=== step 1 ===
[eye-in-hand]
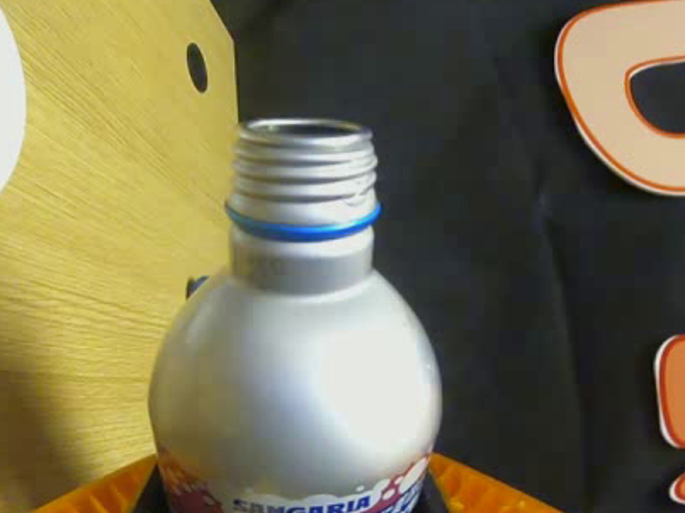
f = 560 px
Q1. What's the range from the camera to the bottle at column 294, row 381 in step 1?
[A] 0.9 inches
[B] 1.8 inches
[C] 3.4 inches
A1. C

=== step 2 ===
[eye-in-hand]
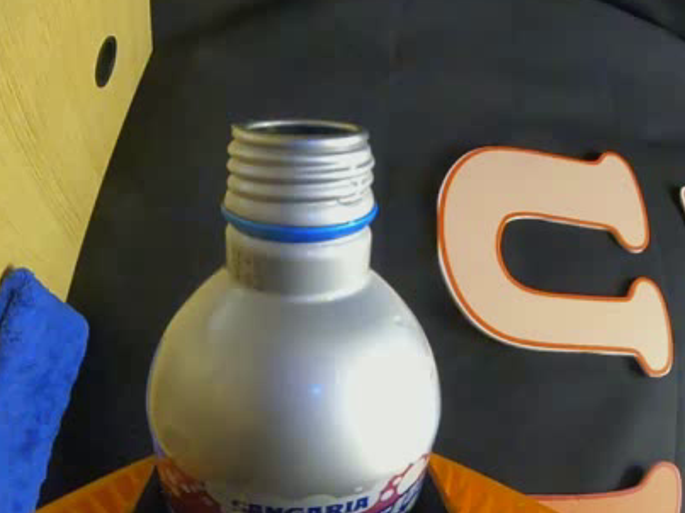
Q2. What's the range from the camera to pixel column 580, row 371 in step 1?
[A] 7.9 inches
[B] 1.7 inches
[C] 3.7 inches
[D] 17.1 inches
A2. D

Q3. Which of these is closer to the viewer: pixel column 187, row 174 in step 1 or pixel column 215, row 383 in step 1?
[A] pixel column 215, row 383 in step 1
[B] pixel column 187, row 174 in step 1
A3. A

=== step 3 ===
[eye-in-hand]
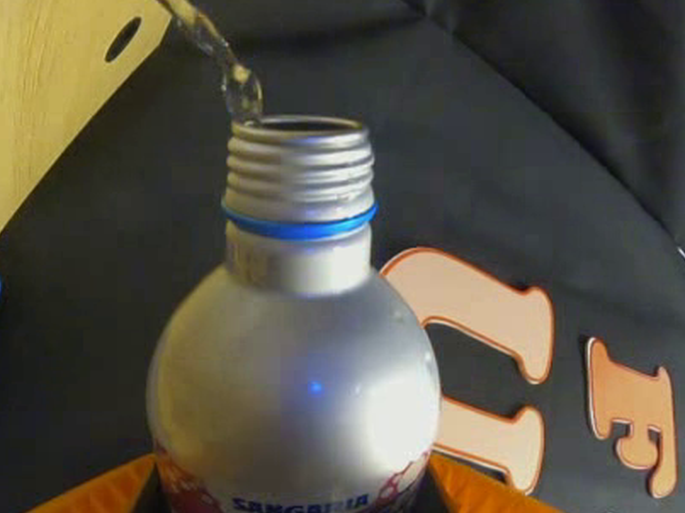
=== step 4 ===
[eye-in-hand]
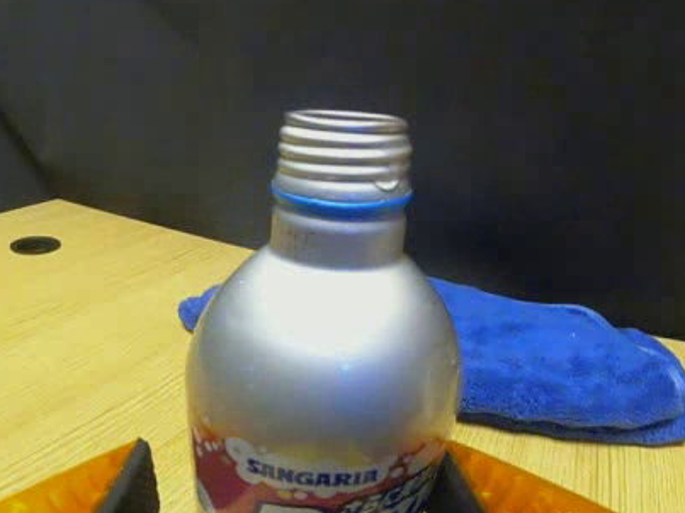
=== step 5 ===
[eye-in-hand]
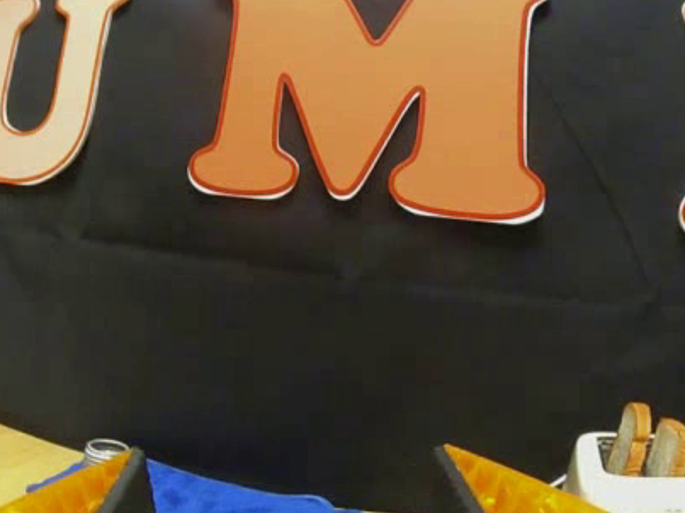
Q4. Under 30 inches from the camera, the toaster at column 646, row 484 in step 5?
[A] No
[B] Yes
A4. B

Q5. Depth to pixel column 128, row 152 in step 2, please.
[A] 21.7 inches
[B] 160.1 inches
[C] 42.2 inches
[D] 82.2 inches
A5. A

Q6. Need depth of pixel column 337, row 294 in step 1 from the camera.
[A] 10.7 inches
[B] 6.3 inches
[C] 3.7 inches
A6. C

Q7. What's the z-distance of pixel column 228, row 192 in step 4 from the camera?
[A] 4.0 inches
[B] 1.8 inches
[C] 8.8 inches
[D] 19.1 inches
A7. D

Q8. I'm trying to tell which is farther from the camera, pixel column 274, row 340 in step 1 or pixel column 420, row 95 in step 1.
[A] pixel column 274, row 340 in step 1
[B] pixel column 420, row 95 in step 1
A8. B

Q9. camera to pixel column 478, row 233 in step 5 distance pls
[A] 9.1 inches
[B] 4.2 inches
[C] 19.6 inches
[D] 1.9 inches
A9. C

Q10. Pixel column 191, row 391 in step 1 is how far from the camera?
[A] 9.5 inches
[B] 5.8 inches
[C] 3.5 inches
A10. C

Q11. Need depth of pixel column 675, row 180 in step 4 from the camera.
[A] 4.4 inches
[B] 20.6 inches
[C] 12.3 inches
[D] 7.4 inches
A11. C

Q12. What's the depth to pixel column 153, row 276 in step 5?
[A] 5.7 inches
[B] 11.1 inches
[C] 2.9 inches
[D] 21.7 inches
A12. D

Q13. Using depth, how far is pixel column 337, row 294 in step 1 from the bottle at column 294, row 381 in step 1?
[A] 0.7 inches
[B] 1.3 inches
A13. A

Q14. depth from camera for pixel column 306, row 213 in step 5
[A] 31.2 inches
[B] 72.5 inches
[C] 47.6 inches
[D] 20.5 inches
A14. D

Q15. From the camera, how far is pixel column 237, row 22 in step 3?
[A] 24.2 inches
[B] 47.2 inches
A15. A

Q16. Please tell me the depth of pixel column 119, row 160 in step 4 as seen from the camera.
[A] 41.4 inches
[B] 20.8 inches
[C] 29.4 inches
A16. B

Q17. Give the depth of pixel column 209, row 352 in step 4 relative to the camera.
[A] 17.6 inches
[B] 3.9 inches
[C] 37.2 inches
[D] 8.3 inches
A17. B

